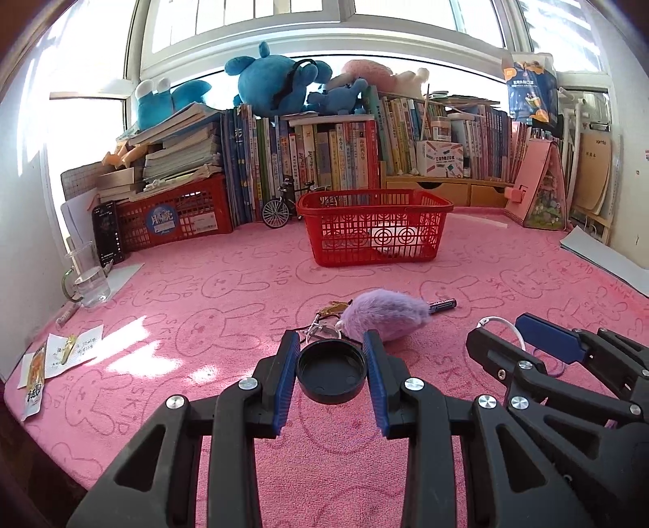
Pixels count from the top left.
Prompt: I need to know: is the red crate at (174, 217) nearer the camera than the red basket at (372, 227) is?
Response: No.

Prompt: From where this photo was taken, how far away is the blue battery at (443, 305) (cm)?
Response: 23.6

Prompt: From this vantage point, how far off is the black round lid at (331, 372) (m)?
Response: 0.112

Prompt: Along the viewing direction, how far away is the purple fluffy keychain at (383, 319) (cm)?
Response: 15.9

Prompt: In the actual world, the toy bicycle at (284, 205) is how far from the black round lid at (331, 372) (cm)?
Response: 47.8

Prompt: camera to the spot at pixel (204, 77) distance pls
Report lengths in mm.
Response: 480

